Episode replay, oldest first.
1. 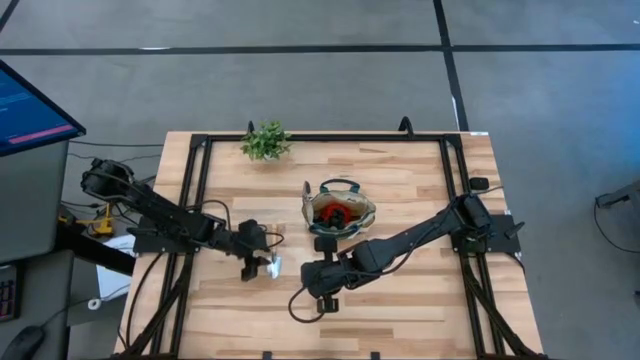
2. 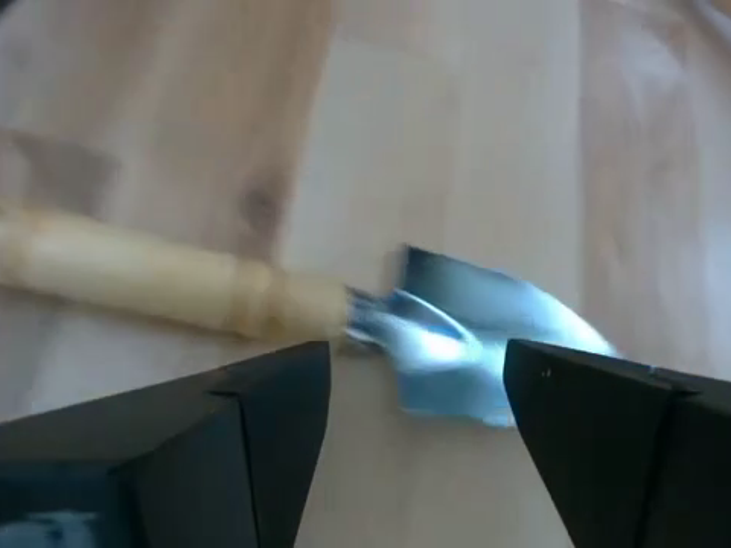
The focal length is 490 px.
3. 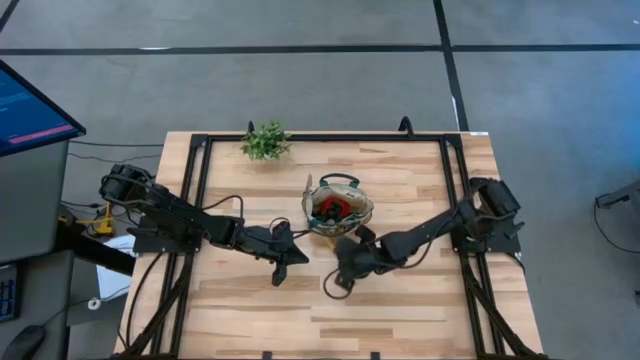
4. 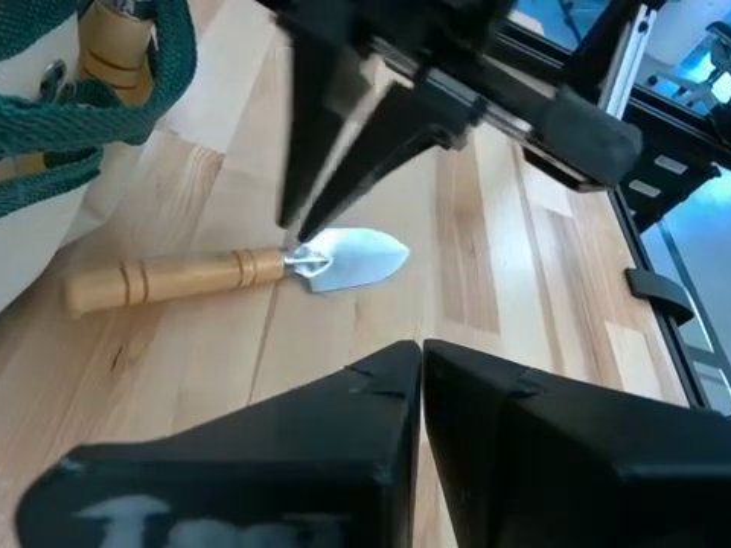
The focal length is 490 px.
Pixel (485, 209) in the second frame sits 14.6 centimetres from the camera.
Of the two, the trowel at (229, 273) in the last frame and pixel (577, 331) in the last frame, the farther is pixel (577, 331) in the last frame.
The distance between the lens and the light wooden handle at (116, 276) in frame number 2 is 11.3 centimetres.
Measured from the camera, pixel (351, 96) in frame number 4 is 18.0 centimetres away.
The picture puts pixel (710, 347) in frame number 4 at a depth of 187.3 centimetres.
